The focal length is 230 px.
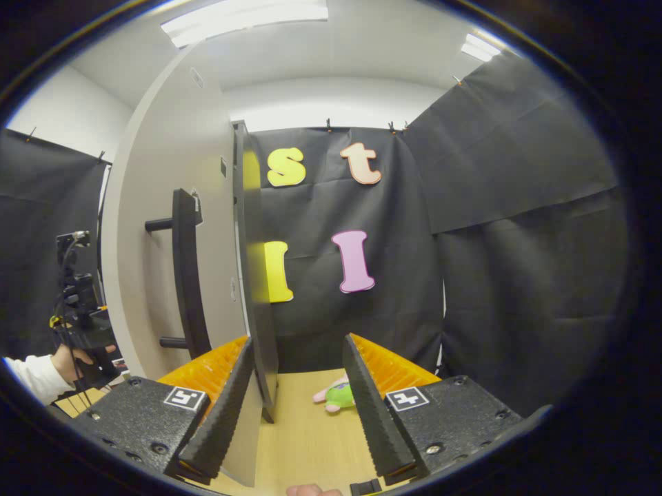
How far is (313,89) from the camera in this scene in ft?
4.162

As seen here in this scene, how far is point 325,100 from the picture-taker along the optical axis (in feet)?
4.002

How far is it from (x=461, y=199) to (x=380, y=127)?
0.707m

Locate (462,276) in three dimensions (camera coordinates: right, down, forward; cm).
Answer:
(58.5, 13.5, 84.8)

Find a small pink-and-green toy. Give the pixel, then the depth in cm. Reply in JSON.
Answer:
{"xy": [337, 395], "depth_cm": 54.6}

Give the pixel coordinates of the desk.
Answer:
[303,441]

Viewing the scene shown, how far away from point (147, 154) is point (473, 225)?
98.2cm

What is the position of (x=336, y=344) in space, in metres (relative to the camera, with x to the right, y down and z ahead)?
(0.040, 0.498, 0.922)

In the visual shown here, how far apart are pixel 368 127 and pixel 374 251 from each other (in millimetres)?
841

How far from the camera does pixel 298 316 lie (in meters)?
0.911

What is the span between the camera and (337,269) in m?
0.950

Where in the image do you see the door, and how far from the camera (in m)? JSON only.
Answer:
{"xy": [165, 227], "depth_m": 0.119}

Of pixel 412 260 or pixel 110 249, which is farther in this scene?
pixel 412 260

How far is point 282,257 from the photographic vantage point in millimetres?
933

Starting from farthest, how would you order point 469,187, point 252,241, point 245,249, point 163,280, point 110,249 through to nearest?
1. point 469,187
2. point 252,241
3. point 245,249
4. point 163,280
5. point 110,249

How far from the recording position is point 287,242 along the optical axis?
3.116ft

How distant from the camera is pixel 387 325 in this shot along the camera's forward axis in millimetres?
942

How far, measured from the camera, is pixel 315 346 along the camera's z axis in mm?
911

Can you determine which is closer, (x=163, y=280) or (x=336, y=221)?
(x=163, y=280)

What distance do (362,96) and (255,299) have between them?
1.625 meters
